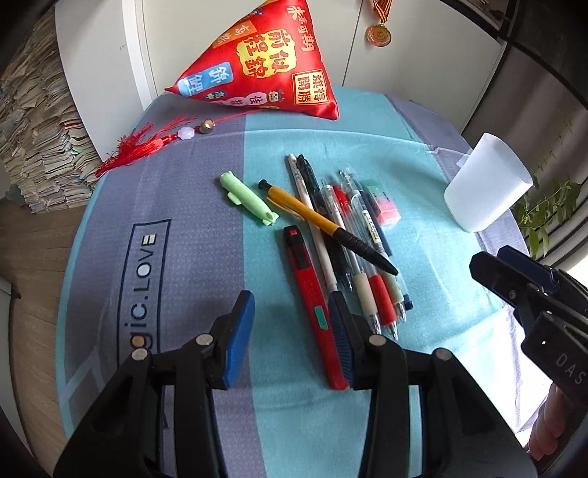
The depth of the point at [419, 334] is 14.2 centimeters.
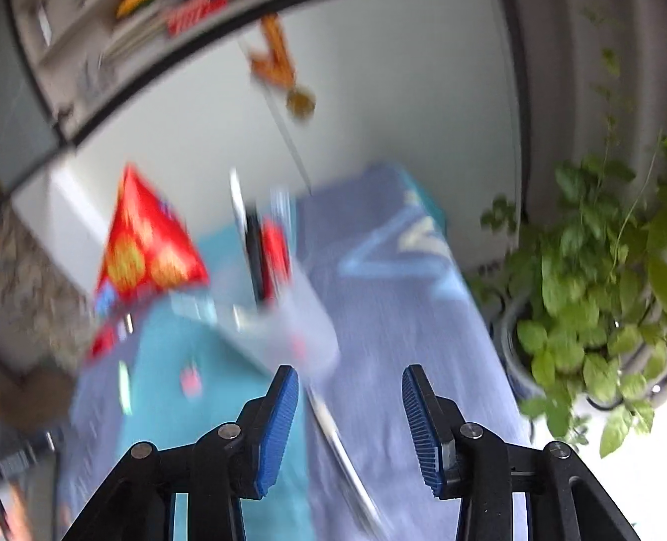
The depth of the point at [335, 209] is 40.9 centimeters.
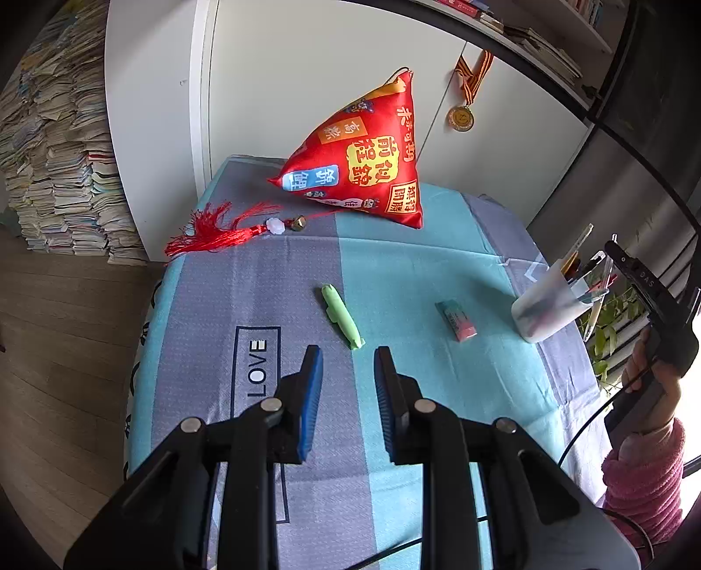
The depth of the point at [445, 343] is 25.9 centimeters.
